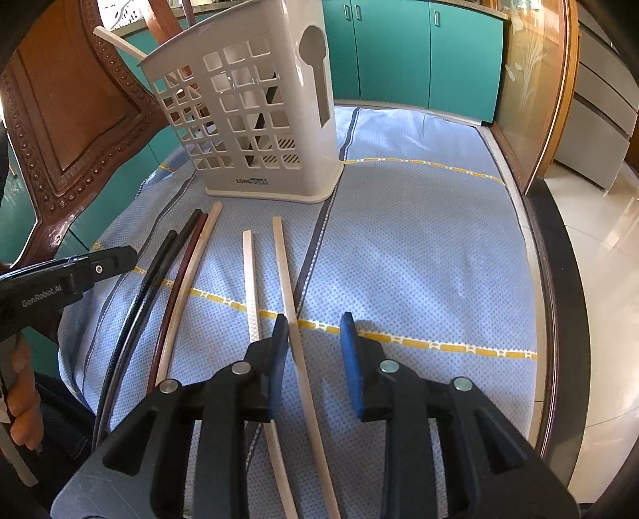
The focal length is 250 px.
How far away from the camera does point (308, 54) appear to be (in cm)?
11.3

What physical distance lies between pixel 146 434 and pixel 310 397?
82 mm

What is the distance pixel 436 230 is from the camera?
157mm

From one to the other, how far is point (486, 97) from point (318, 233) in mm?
1600

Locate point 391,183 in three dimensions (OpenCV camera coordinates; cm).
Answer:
(6.3, -6.6, 19.2)

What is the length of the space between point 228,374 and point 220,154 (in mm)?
175

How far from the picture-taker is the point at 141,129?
0.212 meters

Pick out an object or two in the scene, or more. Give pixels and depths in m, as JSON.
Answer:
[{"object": "pale wooden stick", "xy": [288, 288], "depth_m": 0.150}, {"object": "pale chopsticks", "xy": [279, 255], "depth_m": 0.165}]

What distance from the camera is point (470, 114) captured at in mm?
1104

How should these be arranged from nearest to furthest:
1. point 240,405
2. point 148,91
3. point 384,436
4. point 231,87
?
1. point 240,405
2. point 384,436
3. point 231,87
4. point 148,91

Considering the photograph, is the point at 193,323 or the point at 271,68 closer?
the point at 271,68

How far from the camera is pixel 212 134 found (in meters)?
0.165

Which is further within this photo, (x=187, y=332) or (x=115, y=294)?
(x=115, y=294)

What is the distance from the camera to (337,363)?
0.393 ft

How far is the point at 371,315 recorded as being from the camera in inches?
5.16

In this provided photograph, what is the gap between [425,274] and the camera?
14.0cm

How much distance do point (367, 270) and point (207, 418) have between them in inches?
4.74

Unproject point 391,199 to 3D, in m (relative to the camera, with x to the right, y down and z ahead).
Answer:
(0.059, -0.048, 0.181)
